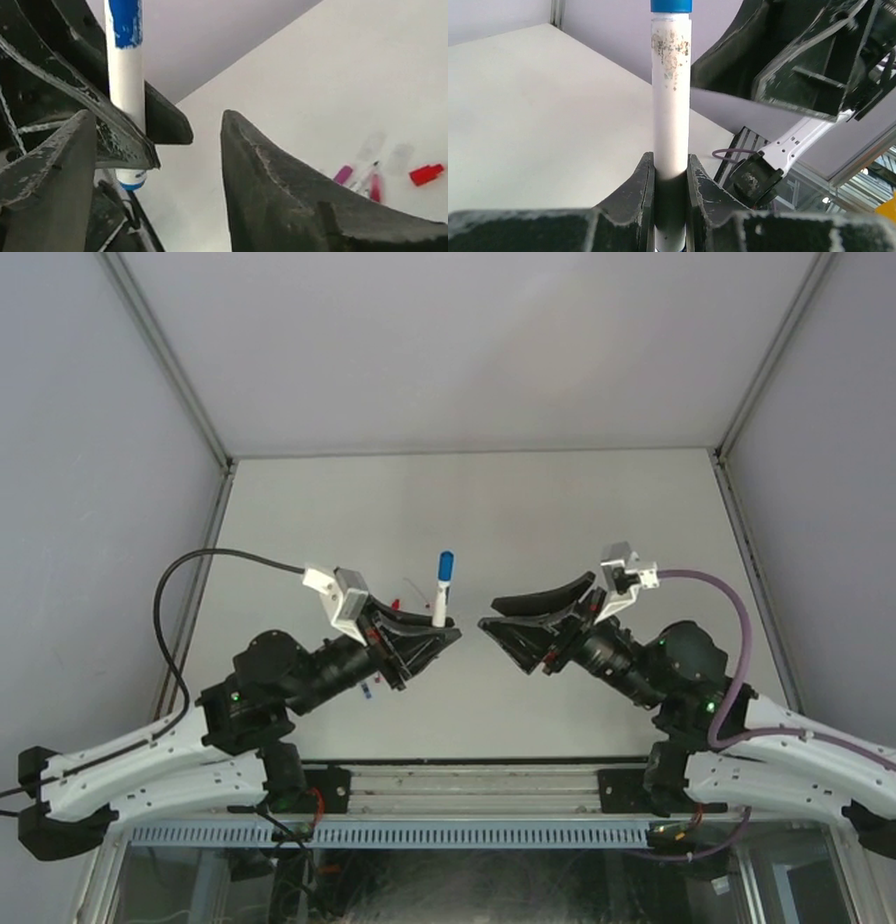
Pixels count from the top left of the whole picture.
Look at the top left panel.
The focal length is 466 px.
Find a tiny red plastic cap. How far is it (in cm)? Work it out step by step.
Pixel: (422, 173)
Opposite edges: (410, 180), (445, 168)
Apparent size = sqrt((445 - 410)^2 + (180 - 168)^2) = 37 px
Actual size ≈ 3.8 cm
Distance = focal length * actual size / apparent size = 466 * 3.8 / 37 = 47.9 cm
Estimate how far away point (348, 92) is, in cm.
65.4
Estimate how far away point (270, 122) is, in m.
0.68
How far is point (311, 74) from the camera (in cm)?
72.0
